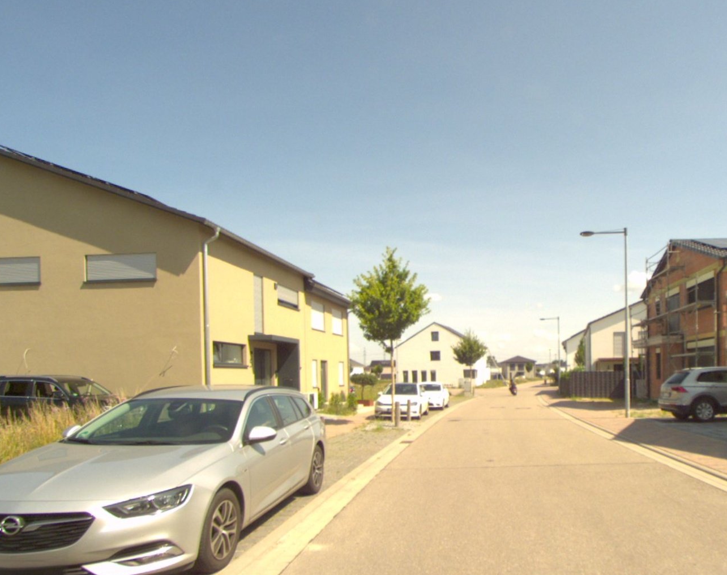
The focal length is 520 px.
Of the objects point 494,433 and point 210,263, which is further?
point 210,263

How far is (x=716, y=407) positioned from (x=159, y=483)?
49.4 feet

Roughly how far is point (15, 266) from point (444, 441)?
1444 cm

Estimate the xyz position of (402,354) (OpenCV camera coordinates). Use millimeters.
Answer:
(6261, 10104, 76154)

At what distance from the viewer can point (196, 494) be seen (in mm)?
4113

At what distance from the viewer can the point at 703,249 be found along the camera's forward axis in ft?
66.1

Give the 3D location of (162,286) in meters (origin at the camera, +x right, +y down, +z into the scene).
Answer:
(-5.82, 0.16, 17.30)

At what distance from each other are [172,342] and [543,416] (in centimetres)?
1349

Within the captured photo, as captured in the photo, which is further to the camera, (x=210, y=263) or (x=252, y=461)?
(x=210, y=263)

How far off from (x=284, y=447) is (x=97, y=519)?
2598 mm

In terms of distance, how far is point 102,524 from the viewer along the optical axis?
3.52 metres

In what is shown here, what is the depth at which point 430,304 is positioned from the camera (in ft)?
57.7

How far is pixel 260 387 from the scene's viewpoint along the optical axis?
20.6 m

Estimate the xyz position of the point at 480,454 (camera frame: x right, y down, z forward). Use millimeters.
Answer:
(2615, 3663, 10749)

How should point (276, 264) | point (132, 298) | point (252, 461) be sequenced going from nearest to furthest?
point (252, 461)
point (132, 298)
point (276, 264)

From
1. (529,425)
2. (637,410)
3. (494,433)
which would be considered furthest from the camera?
(637,410)

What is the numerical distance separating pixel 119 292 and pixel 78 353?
7.51 ft

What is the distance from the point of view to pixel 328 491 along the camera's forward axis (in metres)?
7.58

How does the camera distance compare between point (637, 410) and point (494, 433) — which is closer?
point (494, 433)

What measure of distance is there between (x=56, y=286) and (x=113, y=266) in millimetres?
1908

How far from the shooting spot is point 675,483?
6545 mm

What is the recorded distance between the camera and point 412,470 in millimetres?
9185

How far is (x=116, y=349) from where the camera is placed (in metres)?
17.4
